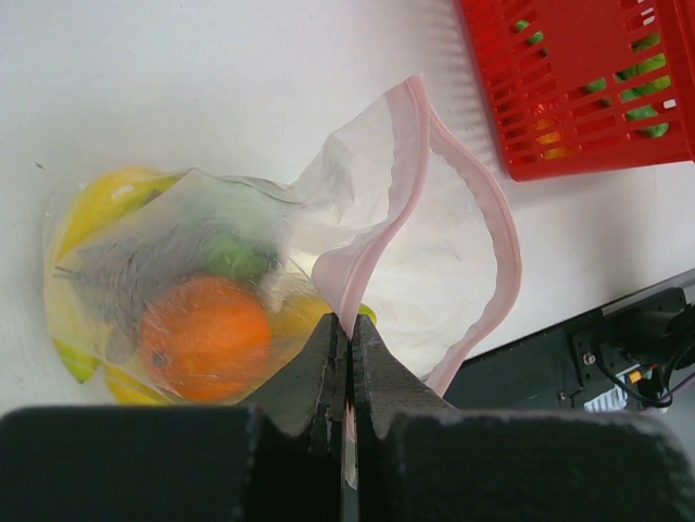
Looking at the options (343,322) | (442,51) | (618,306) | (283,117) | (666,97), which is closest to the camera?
(343,322)

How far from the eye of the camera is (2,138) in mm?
366

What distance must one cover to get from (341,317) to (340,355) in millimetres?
24

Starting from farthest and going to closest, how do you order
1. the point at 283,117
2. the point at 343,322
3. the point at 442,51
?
the point at 442,51 > the point at 283,117 > the point at 343,322

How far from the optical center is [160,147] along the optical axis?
40.3 centimetres

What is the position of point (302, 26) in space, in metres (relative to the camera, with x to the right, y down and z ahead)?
(-0.045, -0.226, 0.447)

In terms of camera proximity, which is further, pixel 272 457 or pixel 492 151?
pixel 492 151

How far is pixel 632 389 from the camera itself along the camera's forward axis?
1.906 feet

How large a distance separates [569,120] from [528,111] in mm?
54

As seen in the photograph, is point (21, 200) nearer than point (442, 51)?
Yes

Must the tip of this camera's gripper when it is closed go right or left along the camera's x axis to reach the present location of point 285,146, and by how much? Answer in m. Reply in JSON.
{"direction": "left", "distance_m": 0.060}

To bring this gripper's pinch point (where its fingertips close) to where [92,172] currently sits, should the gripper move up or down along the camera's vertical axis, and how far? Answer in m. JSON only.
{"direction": "up", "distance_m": 0.094}

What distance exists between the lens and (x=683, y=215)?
2.058ft

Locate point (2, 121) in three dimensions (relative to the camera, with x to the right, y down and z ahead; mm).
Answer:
(-274, -111, 366)

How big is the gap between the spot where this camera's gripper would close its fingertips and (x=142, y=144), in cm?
32.9

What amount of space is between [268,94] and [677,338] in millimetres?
515

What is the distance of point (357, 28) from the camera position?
0.466 m

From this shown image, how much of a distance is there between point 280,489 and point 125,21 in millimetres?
458

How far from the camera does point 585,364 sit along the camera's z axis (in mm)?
554

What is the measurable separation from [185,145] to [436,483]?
427 mm

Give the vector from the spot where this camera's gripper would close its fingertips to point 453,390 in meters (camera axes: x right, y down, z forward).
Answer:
(0.112, 0.119, 0.341)

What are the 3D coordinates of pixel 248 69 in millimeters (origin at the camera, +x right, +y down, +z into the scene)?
(-93, -178, 430)

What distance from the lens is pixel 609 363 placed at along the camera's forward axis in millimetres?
565

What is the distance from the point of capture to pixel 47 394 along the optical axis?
367 mm

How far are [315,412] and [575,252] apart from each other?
558mm

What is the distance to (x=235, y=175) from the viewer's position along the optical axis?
42.3 centimetres

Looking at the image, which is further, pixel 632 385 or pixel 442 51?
pixel 632 385
